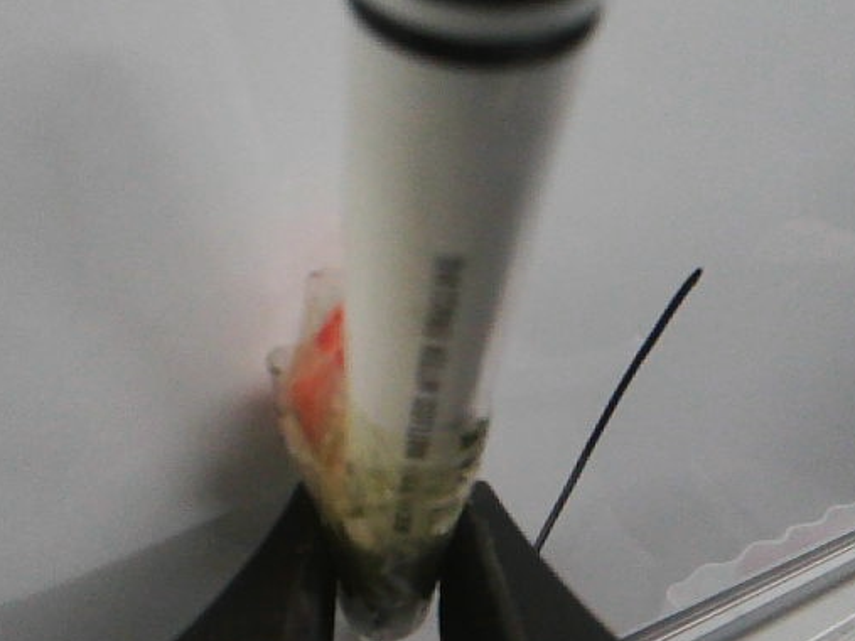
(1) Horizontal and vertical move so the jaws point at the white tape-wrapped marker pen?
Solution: Getting the TCP in line with the white tape-wrapped marker pen takes 0.010m to the right and 0.068m up.
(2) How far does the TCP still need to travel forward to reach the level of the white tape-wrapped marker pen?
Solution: Counting only the direction the gripper points, the white tape-wrapped marker pen is ahead of the jaw tips by 0.010m.
